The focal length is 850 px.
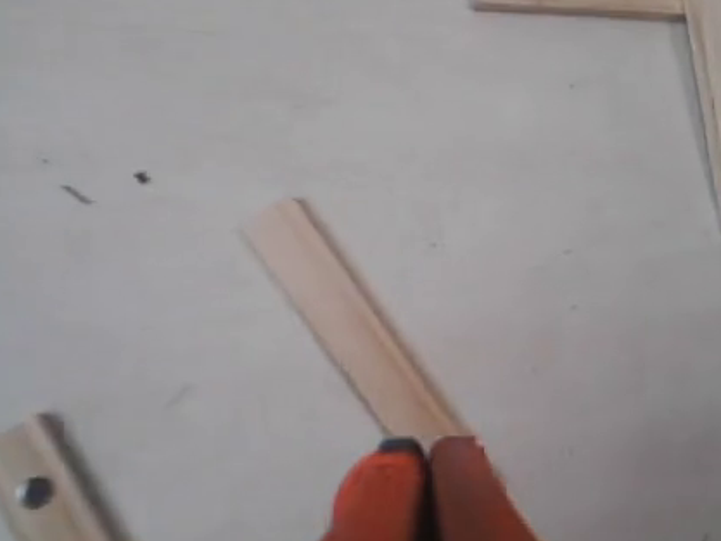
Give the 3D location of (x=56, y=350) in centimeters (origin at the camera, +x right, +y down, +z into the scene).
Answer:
(-8.1, 2.1, 23.6)

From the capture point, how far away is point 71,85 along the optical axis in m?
0.25

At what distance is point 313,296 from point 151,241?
1.92 inches

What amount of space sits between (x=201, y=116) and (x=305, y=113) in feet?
0.10

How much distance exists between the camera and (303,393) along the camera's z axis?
251 millimetres

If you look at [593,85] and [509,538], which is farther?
[593,85]

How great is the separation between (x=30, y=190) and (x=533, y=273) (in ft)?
0.50

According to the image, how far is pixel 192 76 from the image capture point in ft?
0.85

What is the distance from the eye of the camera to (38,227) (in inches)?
9.47

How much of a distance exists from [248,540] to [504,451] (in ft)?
0.27

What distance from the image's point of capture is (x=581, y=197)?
286mm

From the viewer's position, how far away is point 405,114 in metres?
0.28

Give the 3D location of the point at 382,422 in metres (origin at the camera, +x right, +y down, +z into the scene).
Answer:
(0.007, 0.045, 0.252)

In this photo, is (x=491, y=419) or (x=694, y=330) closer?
(x=491, y=419)

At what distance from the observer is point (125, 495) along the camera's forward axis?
0.764 ft

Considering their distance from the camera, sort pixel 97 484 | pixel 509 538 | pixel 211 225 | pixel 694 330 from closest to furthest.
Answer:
pixel 509 538, pixel 97 484, pixel 211 225, pixel 694 330

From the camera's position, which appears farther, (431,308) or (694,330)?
(694,330)

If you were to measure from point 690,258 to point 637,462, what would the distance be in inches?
2.92

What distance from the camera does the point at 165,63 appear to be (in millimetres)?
258

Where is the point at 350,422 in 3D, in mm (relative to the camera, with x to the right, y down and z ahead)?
(-3, 45, 253)

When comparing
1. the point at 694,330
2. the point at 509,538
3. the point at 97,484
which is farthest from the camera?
the point at 694,330

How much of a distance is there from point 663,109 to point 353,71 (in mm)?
114

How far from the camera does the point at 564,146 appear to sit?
0.29 m
